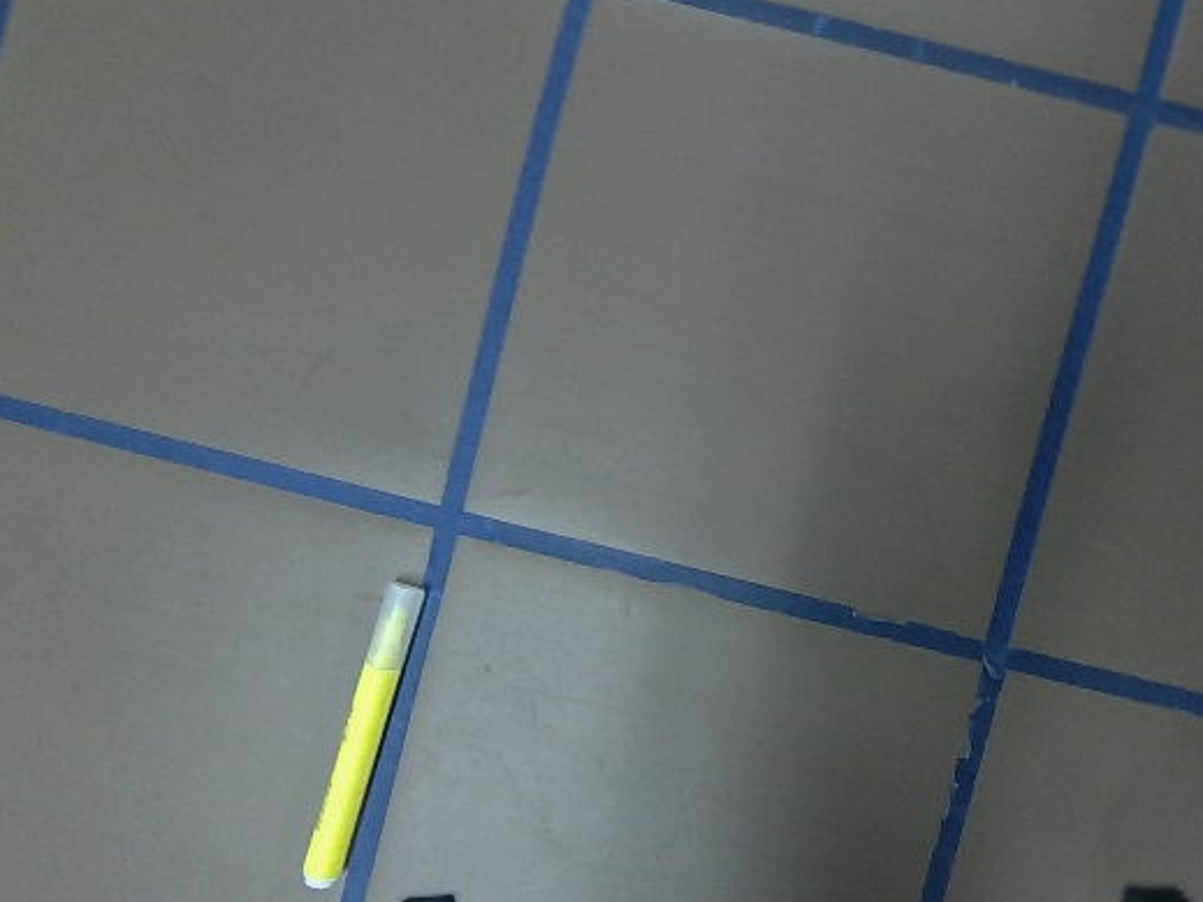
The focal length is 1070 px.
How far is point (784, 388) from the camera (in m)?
0.45
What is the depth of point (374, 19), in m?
0.44
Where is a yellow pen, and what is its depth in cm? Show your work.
Pixel: (330, 847)
Endpoints: (318, 887), (407, 584)
Size in the image = sqrt((407 - 318)^2 + (887 - 584)^2) = 316 px
Actual size: about 13.1 cm
Depth = focal length * actual size / size in the image = 1070 * 13.1 / 316 = 44.4 cm
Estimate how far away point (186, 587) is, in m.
0.45
